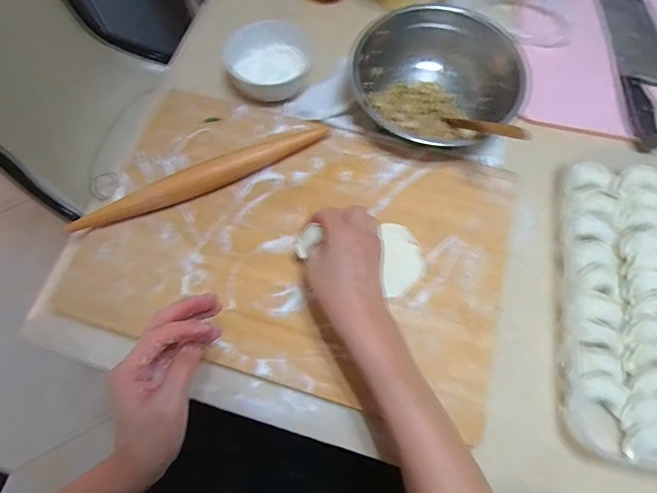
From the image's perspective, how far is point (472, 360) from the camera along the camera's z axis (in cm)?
40.1

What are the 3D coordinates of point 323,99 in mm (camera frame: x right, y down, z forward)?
(-7, -197, 527)

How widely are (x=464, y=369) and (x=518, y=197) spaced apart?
0.214 metres

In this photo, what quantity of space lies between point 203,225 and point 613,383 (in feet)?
1.508

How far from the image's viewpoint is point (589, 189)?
47.1cm

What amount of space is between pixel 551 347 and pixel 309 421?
0.870 ft

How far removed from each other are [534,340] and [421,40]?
39.9 centimetres

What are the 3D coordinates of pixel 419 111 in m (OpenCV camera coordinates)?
(0.116, -0.174, 0.507)

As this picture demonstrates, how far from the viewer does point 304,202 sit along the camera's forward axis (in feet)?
1.536

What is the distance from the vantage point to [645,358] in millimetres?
405

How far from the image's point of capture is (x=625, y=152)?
1.601 ft

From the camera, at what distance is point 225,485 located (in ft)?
1.592

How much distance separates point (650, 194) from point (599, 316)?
177 mm

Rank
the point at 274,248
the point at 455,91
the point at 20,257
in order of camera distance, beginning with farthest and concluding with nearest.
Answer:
the point at 20,257
the point at 455,91
the point at 274,248

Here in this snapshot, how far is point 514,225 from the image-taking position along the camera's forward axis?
456mm

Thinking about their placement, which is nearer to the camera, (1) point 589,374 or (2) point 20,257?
(1) point 589,374

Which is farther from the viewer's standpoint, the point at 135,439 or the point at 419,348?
the point at 419,348

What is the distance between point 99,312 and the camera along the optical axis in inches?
16.51

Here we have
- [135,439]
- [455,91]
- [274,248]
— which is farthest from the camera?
[455,91]

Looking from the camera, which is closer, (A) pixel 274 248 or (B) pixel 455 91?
(A) pixel 274 248

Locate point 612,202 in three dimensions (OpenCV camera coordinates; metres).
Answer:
(0.333, -0.052, 0.467)

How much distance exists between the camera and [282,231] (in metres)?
0.455

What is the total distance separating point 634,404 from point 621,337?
0.066m
